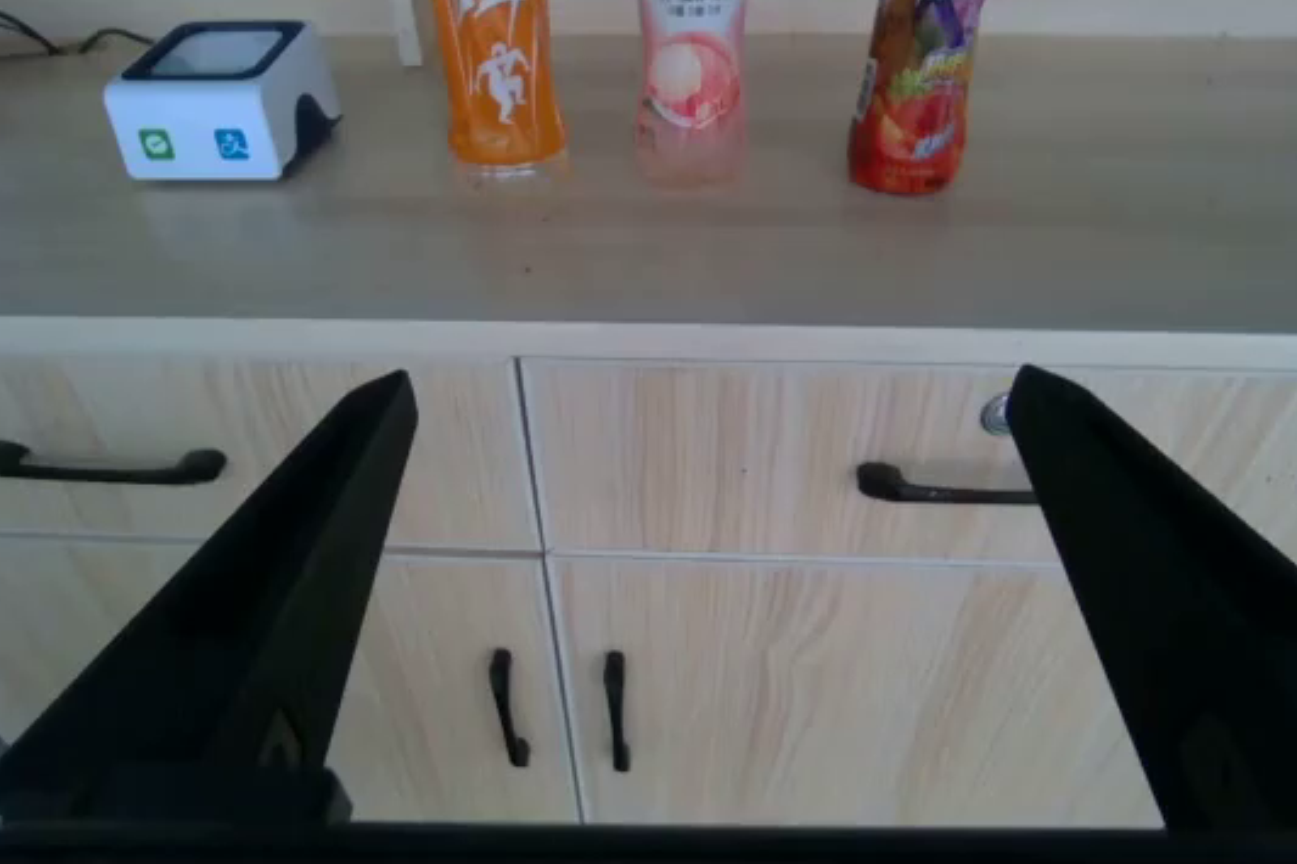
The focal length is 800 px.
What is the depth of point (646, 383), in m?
0.36
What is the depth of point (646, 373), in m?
0.36
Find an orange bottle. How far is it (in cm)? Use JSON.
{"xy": [502, 62], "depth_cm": 41.7}
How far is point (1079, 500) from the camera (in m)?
0.10
